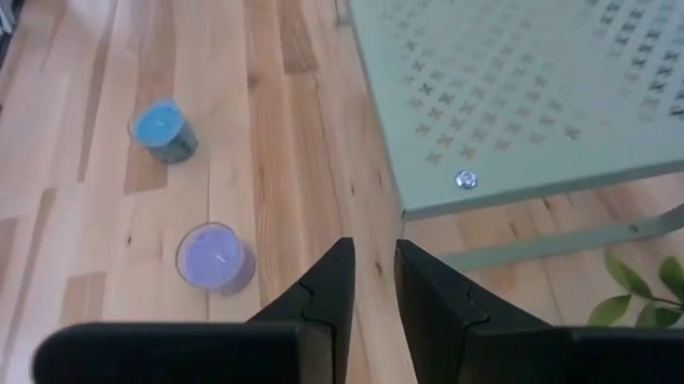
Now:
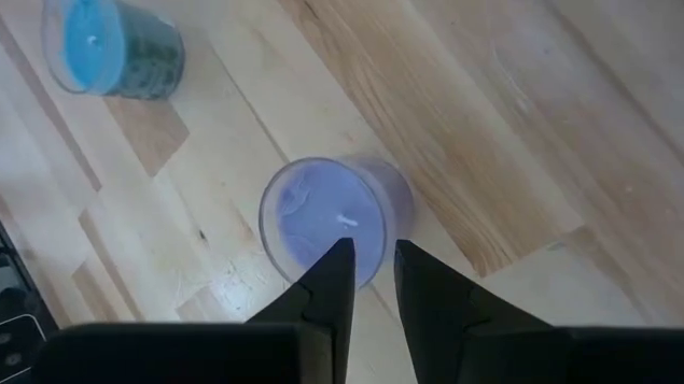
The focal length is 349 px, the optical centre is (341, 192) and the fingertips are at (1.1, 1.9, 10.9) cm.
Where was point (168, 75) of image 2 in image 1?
[179, 157]
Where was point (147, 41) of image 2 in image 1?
[183, 139]
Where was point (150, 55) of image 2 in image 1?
[180, 145]
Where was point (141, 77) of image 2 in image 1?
[167, 150]
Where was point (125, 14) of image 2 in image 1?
[183, 125]
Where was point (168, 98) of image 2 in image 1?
[168, 164]
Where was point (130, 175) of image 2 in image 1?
[111, 187]
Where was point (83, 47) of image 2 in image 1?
[152, 123]
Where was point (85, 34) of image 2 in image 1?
[158, 119]
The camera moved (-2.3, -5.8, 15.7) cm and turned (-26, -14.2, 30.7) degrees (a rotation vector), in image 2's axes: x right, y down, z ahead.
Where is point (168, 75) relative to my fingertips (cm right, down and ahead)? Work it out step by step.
In image 1: (179, 157)
Lens distortion: small
Without the rotation = (179, 157) rotated by (26, 14.2, -30.7) degrees = (225, 69)
Parallax in x = 225 − 168 = 57 px
Pixels from centre = 225 − 341 = -116 px
Depth = (focal length × move right − pixels from centre × move ahead) / parallax = (349 × (-2.3) − (-116) × 15.7) / 57 = (-802.7 − (-1821.2)) / 57 = 1018.5 / 57 = 17.9 cm
Right of the camera ≈ -9.0 cm
Down from the camera ≈ -6.1 cm
From the fingertips = (right, down, depth) − fingertips = (-9.0, -6.1, 17.9) − (1.1, 1.9, 10.9) = (-10.1, -8.0, 7.0) cm
Would closing now pinch that exact spot? no
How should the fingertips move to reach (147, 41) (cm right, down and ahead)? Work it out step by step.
In image 1: (183, 139)
Lens distortion: small
Without the rotation = (183, 139) rotated by (26, 14.2, -30.7) degrees = (216, 50)
Parallax in x = 216 − 147 = 69 px
Pixels from centre = 216 − 341 = -125 px
Depth = (focal length × move right − pixels from centre × move ahead) / parallax = (349 × (-2.3) − (-125) × 15.7) / 69 = (-802.7 − (-1962.5)) / 69 = 1159.8 / 69 = 16.8 cm
Right of the camera ≈ -9.5 cm
Down from the camera ≈ -7.4 cm
From the fingertips = (right, down, depth) − fingertips = (-9.5, -7.4, 16.8) − (1.1, 1.9, 10.9) = (-10.6, -9.3, 5.9) cm
Would closing now pinch that exact spot? no
